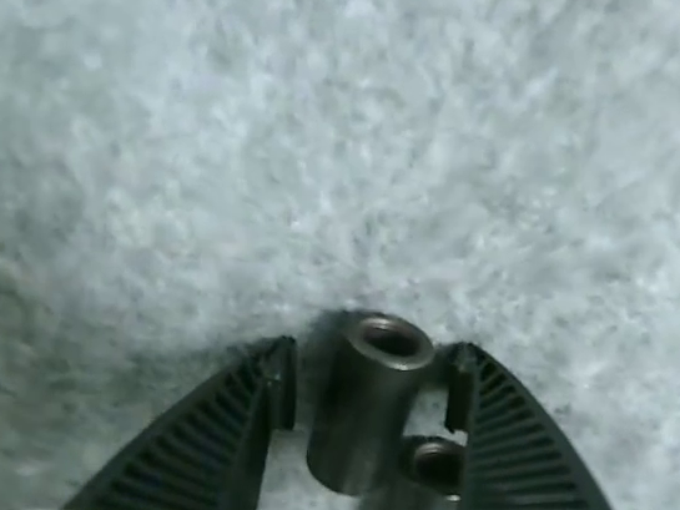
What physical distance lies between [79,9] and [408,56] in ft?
0.164

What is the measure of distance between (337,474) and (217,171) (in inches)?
2.63

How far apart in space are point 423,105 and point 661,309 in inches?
2.50

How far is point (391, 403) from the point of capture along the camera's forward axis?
10.8cm

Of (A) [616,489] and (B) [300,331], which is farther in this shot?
(A) [616,489]

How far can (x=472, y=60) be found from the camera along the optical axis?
0.089 metres

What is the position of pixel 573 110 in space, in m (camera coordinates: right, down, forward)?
(0.038, -0.024, 0.093)

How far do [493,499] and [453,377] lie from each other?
0.033 m

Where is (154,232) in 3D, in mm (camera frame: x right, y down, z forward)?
(-33, -4, 101)

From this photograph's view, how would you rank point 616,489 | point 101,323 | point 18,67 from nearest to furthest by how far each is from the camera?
point 18,67 < point 101,323 < point 616,489

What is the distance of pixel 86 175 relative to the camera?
9.5 cm

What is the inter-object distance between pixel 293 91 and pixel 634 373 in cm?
9.0

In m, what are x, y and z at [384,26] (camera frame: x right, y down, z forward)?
(0.007, -0.035, 0.086)

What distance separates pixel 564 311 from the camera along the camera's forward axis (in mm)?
111

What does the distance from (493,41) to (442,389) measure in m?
0.070

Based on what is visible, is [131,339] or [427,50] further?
[131,339]

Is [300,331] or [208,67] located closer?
[208,67]

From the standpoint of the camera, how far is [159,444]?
0.092 meters

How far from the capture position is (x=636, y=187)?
3.91 inches

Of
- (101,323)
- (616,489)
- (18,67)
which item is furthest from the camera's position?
(616,489)

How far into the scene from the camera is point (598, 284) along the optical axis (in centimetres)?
10.8

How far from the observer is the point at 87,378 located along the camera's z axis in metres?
0.115

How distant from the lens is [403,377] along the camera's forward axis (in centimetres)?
10.4
